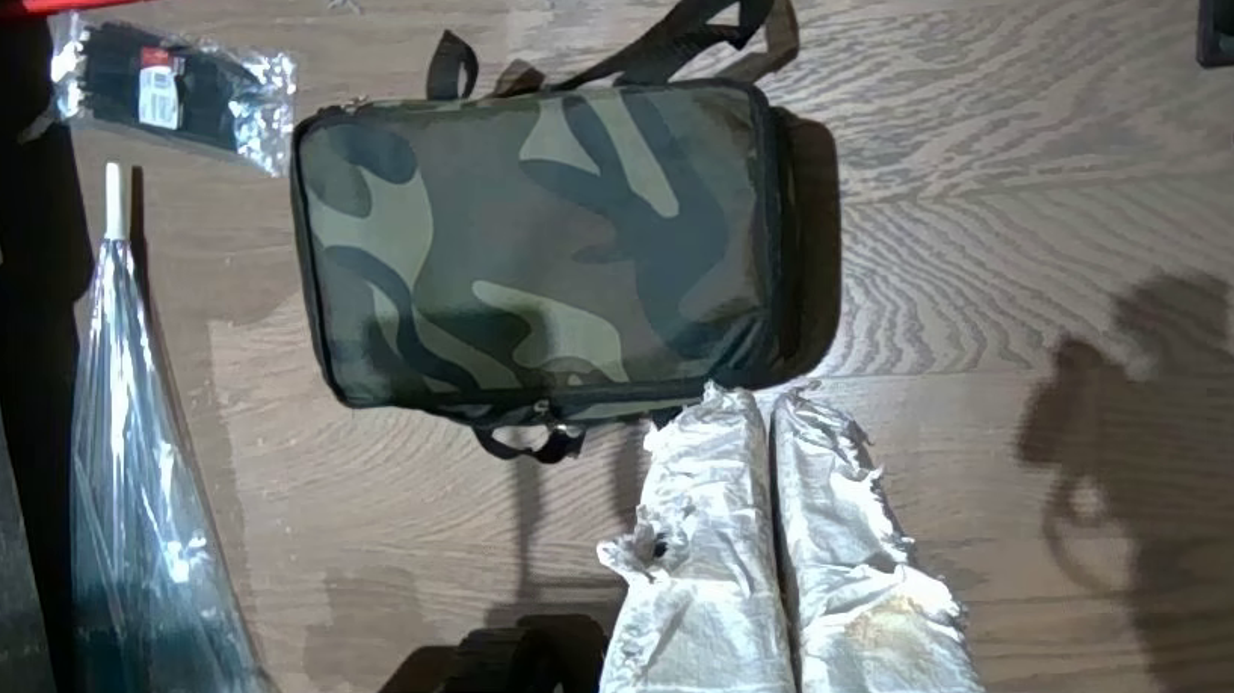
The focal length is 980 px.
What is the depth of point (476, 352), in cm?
65.1
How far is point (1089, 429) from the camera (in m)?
0.74
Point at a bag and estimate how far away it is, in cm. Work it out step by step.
Pixel: (544, 225)
Endpoints: (306, 296), (789, 175)
Size in the image = √((789 − 306)² + (296 − 175)²) = 498 px
Physical size ≈ 33.4 cm
Depth = focal length × physical size ÷ size in the image = 980 × 33.4 ÷ 498 = 65.7 cm
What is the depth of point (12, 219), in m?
0.90
